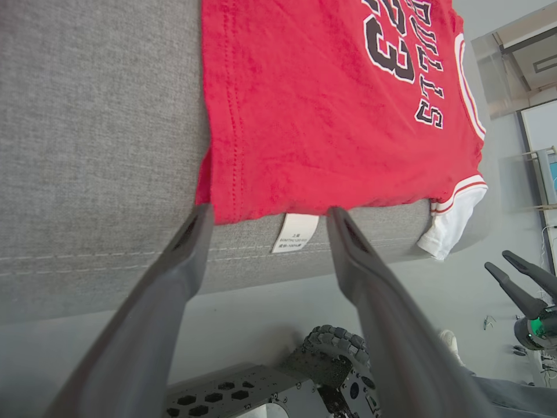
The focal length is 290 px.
depth at the can (metres): Can't see any can
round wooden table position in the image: Round wooden table not visible
the white label z-depth (metres): 0.18
